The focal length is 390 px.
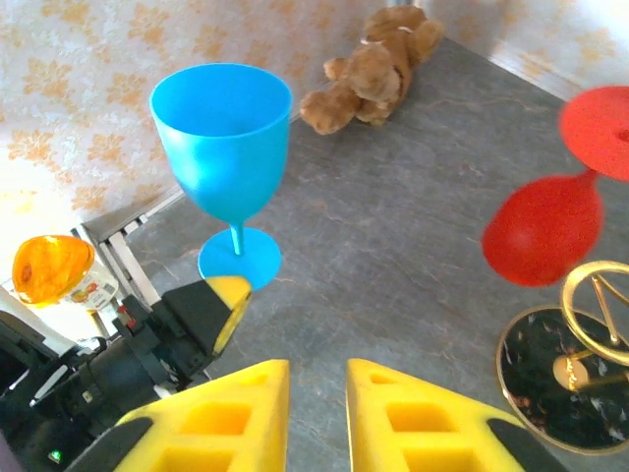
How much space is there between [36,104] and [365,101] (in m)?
0.451

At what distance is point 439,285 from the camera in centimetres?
51.2

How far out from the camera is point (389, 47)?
1.953ft

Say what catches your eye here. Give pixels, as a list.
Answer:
- red wine glass (543,229)

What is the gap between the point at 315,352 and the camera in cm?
48.8

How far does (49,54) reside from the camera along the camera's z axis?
1.479 feet

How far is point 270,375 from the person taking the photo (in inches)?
3.15

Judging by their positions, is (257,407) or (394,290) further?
(394,290)

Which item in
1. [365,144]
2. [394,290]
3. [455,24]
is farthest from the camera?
[455,24]

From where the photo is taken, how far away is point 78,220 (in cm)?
62.3

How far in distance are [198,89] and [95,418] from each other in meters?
0.233

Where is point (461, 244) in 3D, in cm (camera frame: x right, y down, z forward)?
(20.0, 1.6, 53.6)

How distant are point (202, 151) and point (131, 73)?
1.337 feet

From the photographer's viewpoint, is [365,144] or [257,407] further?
[365,144]

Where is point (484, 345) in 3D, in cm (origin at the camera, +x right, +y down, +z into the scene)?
(20.3, 13.9, 46.9)

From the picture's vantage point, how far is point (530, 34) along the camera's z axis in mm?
620

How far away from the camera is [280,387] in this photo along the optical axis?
0.075 metres

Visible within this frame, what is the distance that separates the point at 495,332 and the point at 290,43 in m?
0.564
